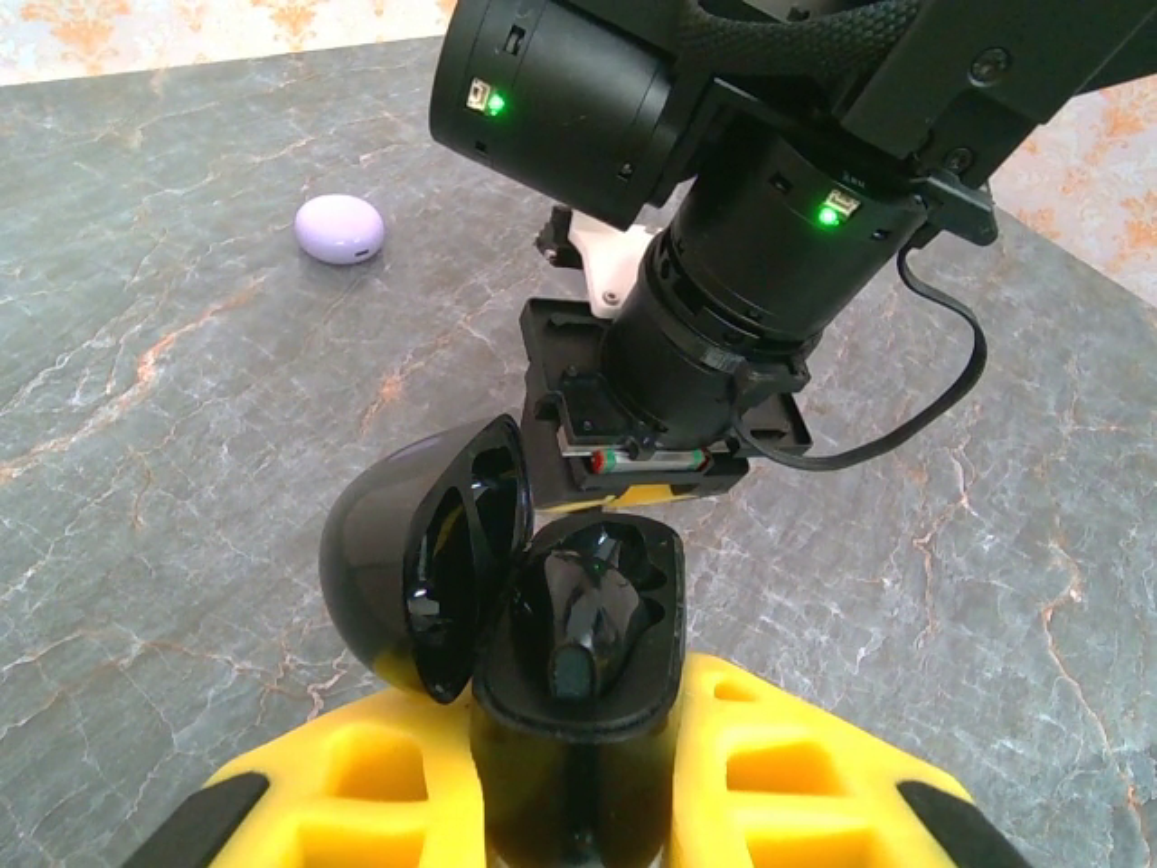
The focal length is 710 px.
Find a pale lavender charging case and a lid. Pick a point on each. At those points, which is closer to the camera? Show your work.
Pale lavender charging case: pixel (338, 230), depth ≈ 39.6 cm
Lid: pixel (423, 534), depth ≈ 6.9 cm
Compare the depths: 6.9 < 39.6
Closer to the camera: lid
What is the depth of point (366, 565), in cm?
6.5
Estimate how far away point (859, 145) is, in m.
0.16
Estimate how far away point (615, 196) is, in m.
0.18
